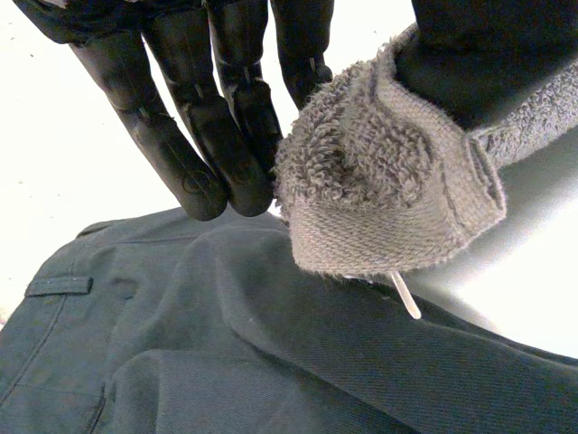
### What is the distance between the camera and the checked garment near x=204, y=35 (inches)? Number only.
not visible

### between the surface at x=18, y=336 and the surface at x=126, y=147 which is further from camera
surface at x=126, y=147

### Locate the dark garment with one point.
x=227, y=344

